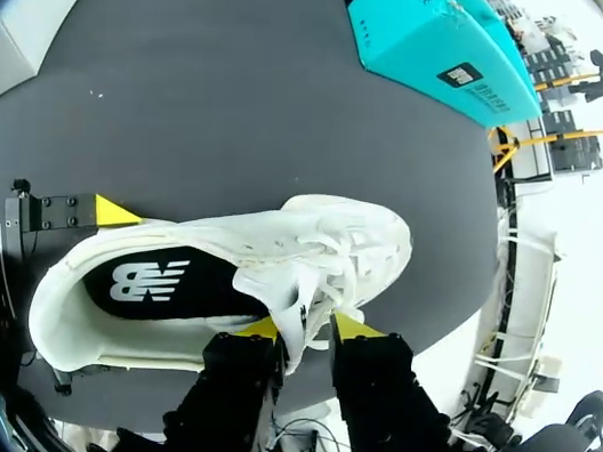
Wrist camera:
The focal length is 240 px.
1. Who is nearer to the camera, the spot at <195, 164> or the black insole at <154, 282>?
The black insole at <154, 282> is the nearer one.
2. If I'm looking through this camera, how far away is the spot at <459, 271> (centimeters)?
The depth is 34.1 centimeters.
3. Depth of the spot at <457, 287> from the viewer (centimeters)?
Maybe 34.0 centimeters.
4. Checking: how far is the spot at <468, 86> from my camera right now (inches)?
I'd say 10.0 inches.
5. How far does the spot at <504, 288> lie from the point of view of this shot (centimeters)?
Somewhere near 210.0 centimeters.
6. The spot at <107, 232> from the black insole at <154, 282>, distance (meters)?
roughly 0.046 meters
